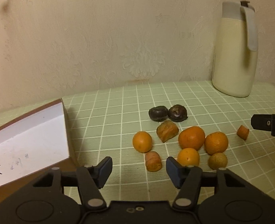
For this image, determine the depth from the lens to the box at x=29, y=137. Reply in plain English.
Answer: Looks like 286mm.
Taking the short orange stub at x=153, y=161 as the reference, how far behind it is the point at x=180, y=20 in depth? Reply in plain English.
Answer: The point at x=180, y=20 sits 172mm further back.
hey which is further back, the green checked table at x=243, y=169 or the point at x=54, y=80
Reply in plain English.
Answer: Probably the point at x=54, y=80.
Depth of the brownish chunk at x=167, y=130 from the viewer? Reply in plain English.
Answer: It's roughly 232mm from the lens.
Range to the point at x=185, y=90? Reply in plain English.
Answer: I'd say 392mm.
